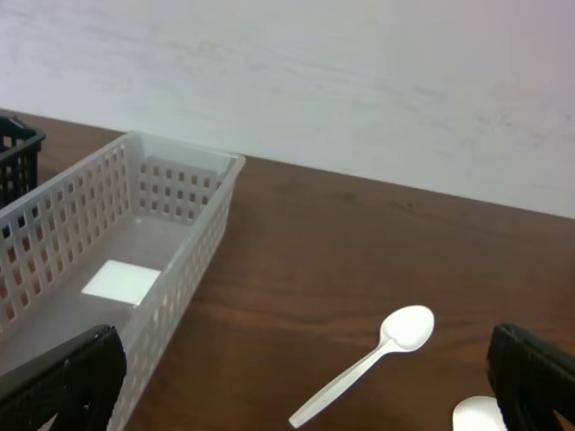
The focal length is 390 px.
For this photo, is pixel x=471, y=37 or pixel x=357, y=158 closer to the camera? Answer in a sentence.
The closer one is pixel x=471, y=37.
From where this photo was taken, how far away is pixel x=141, y=67? Give it in cm. Answer in a sentence.
Its depth is about 56.2 centimeters.
For this image, determine the depth of pixel x=405, y=315. Give it in cm. Answer in a sentence.
It's 34.9 centimeters away.
